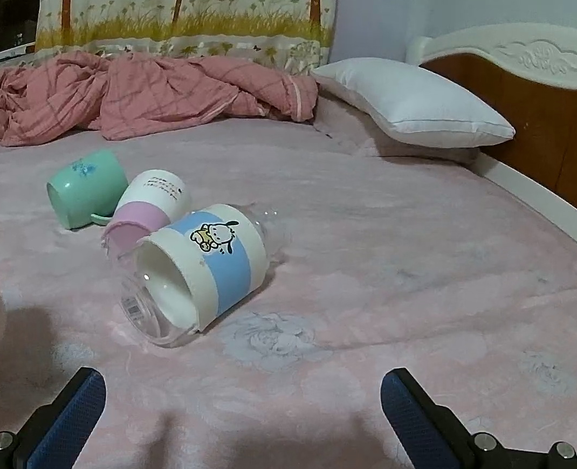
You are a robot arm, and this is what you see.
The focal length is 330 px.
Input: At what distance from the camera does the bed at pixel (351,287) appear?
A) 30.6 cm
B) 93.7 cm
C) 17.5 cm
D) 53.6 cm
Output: A
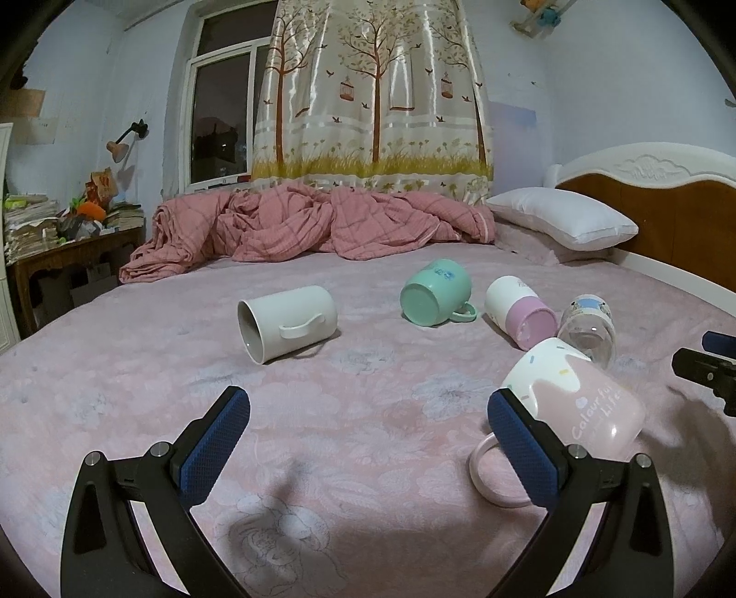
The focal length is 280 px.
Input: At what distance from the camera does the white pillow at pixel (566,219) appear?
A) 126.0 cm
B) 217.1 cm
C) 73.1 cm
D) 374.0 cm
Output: C
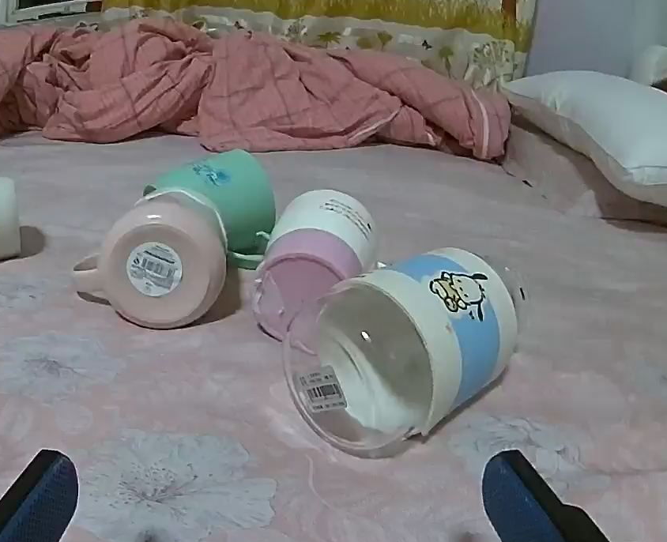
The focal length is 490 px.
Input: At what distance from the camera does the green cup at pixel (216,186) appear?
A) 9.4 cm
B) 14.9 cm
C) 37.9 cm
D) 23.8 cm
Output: C
